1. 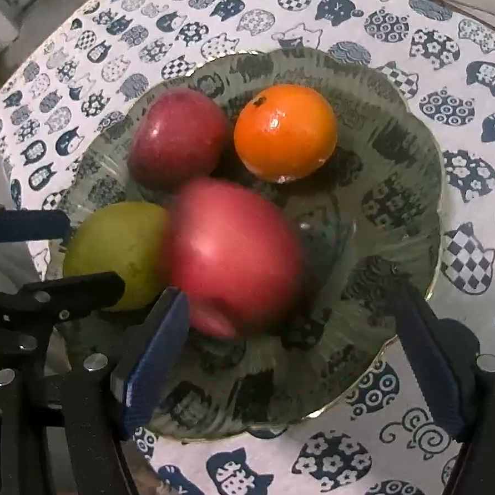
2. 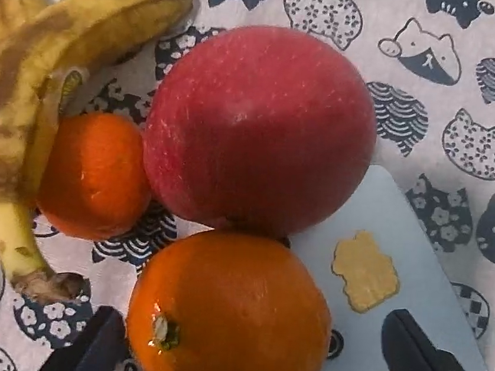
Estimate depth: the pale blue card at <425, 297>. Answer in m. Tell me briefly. The camera is 0.14 meters from the pale blue card at <425, 297>.
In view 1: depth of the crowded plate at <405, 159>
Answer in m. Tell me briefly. It's 0.21 meters away.
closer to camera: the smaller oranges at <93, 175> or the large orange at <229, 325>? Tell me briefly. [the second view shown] The large orange.
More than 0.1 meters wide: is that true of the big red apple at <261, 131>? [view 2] No.
